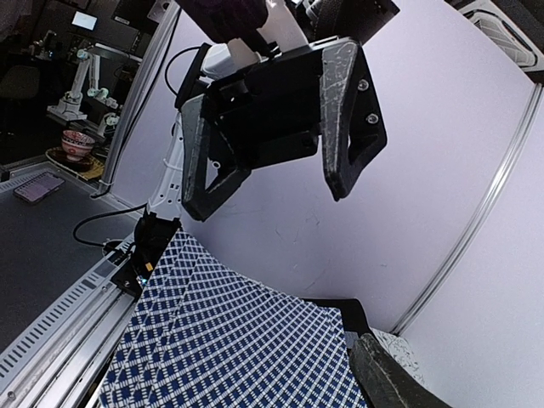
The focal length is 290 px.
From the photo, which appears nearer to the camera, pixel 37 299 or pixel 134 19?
pixel 37 299

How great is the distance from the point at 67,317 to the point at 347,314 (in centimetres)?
68.6

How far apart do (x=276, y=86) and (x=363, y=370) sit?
0.151m

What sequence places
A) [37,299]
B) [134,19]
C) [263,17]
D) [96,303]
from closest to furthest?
[263,17] < [37,299] < [96,303] < [134,19]

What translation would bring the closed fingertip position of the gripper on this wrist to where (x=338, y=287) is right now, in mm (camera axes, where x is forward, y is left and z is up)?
(731, -193, -201)

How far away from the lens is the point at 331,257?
0.797 metres

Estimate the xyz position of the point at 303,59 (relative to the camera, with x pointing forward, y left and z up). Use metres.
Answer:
(0.146, -0.016, 0.079)

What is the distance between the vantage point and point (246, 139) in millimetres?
194

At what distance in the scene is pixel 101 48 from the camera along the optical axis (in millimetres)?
735

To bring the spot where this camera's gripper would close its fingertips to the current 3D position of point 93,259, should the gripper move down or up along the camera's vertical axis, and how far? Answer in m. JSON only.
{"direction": "down", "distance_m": 0.065}

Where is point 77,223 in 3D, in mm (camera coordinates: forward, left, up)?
(575, 460, -50)

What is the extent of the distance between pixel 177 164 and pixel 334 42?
39.7 cm

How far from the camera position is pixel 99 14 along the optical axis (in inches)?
122.71

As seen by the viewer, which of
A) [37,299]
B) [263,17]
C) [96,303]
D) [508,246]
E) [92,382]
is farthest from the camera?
[508,246]

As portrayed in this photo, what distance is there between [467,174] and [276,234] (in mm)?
584

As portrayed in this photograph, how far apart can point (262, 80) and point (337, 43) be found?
5.0 centimetres

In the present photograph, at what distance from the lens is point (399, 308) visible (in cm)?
84.0

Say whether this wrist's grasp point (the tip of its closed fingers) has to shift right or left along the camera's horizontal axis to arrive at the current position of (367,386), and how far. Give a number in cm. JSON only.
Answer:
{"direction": "right", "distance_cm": 2.8}

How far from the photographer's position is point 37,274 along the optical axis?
1.285ft

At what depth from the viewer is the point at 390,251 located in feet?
2.574

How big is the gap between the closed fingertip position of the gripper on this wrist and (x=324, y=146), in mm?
79

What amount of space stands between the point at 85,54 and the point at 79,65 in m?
0.062

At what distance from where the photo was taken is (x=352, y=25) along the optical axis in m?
0.189

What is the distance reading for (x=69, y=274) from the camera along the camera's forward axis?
43.9 centimetres

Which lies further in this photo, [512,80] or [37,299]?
[512,80]

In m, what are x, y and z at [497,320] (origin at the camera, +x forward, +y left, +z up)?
(0.516, -0.545, -0.287)

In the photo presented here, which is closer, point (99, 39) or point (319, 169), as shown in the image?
point (319, 169)
